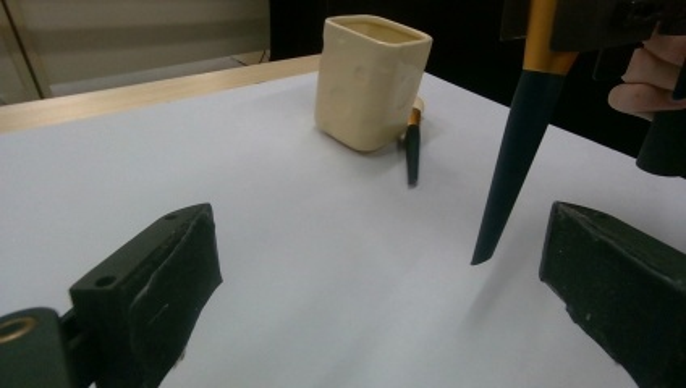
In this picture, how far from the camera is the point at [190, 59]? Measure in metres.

1.497 m.

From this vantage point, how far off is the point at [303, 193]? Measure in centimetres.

28.9 cm.

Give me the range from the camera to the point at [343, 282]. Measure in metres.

0.225 m.

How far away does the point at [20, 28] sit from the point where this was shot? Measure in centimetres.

107.0 cm.

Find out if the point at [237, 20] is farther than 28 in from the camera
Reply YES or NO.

YES.

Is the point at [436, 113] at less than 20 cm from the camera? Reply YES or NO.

NO.

